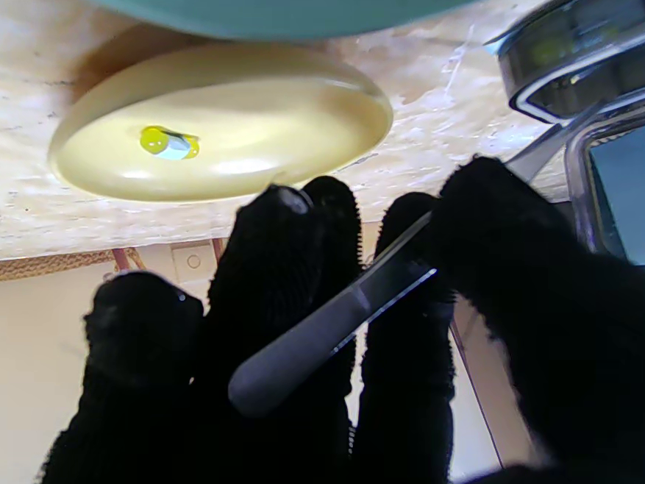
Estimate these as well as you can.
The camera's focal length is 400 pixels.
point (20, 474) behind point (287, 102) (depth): 17.8 cm
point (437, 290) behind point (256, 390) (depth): 3.7 cm
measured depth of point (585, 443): 5.3 cm
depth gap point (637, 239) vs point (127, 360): 8.0 cm
